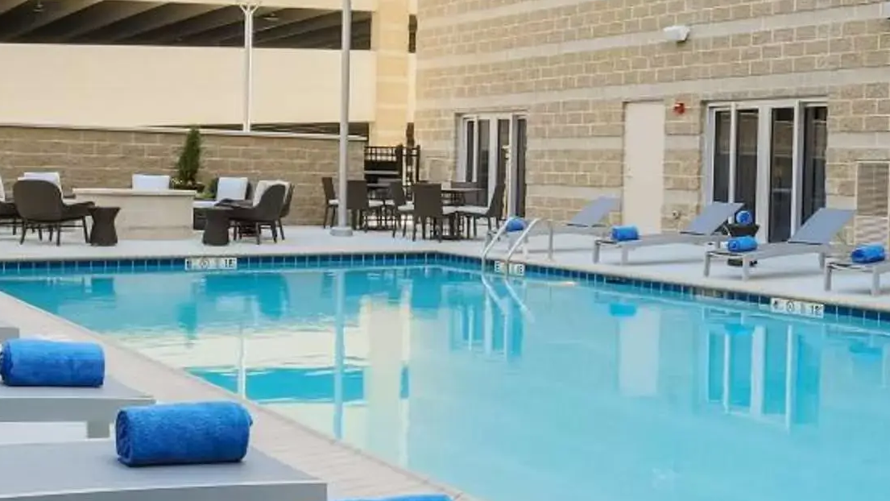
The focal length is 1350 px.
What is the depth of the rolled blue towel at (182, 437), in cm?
391.6
